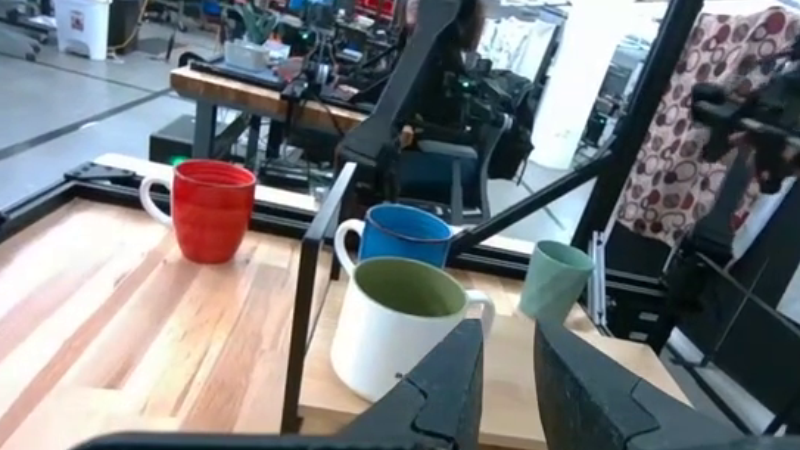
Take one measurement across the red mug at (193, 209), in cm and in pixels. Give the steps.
True span: about 11.5 cm
Edge pixels: (184, 255), (204, 160)
Span in pixels = sqrt((204 - 184)^2 + (255 - 160)^2) = 97 px
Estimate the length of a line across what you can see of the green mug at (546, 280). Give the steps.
True span: about 7.8 cm
Edge pixels: (527, 272), (579, 294)
Span in pixels = sqrt((579 - 527)^2 + (294 - 272)^2) = 56 px
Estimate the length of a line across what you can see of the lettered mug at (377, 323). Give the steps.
True span: about 11.3 cm
Edge pixels: (332, 349), (454, 279)
Span in pixels = sqrt((454 - 332)^2 + (349 - 279)^2) = 141 px
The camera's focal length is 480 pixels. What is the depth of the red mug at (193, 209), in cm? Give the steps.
Depth = focal length * true span / span in pixels = 480 * 11.5 / 97 = 56.9 cm
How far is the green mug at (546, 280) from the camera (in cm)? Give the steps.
Depth = focal length * true span / span in pixels = 480 * 7.8 / 56 = 66.9 cm
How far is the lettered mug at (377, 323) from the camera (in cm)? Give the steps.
Depth = focal length * true span / span in pixels = 480 * 11.3 / 141 = 38.5 cm
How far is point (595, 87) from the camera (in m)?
5.142
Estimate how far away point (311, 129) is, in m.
1.632
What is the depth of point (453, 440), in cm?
5.8
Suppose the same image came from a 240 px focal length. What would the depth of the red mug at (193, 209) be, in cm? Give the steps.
Depth = focal length * true span / span in pixels = 240 * 11.5 / 97 = 28.5 cm
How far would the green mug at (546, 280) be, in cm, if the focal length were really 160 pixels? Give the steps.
Depth = focal length * true span / span in pixels = 160 * 7.8 / 56 = 22.3 cm
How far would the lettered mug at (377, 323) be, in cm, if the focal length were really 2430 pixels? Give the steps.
Depth = focal length * true span / span in pixels = 2430 * 11.3 / 141 = 194.7 cm
